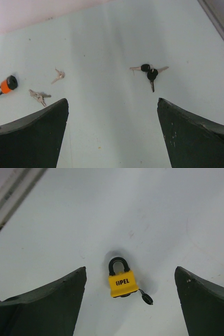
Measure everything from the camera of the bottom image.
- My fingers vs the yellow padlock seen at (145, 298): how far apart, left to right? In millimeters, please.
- 27 millimeters to the right
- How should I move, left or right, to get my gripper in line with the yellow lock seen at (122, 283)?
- left
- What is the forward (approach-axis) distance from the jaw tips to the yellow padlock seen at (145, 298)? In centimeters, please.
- 2.9 centimeters
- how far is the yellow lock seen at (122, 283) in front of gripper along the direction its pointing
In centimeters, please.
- 4.0 centimeters
